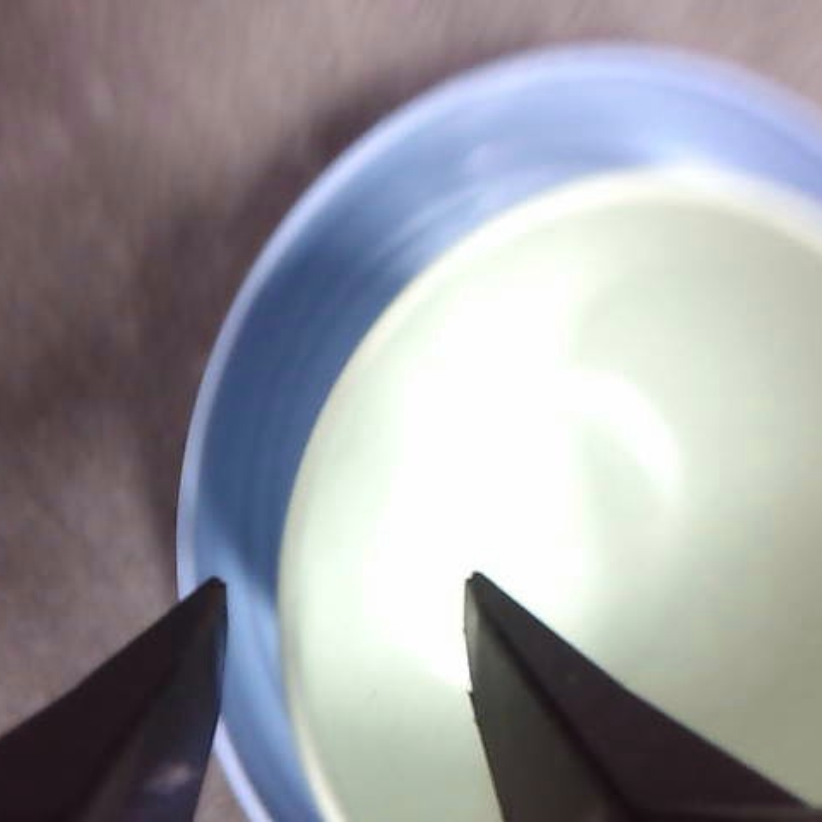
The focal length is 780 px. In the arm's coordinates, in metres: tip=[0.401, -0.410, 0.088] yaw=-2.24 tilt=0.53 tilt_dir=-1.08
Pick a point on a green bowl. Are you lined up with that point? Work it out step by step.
Green bowl: at (593, 499)
Spot straight below the gripper: (319, 582)
Offset right in the image ~ 0.073 m
Offset up in the image ~ 0.016 m
Image right, in the arm's axes = (cos(yaw), sin(yaw)) = (cos(-2.24), sin(-2.24)) = (-0.620, -0.784)
Image up, in the arm's axes = (-sin(yaw), cos(yaw)) = (0.784, -0.620)
Move = offset right * image right + offset up * image up = 0.073 * (-0.620, -0.784) + 0.016 * (0.784, -0.620) = (-0.033, -0.067) m
New position = tip + move = (0.401, -0.410) + (-0.033, -0.067) = (0.368, -0.477) m
Length of the move = sqrt((-0.033)**2 + (-0.067)**2) = 0.075 m
Lined up (within 0.02 m)? 0.075 >= 0.02, so no
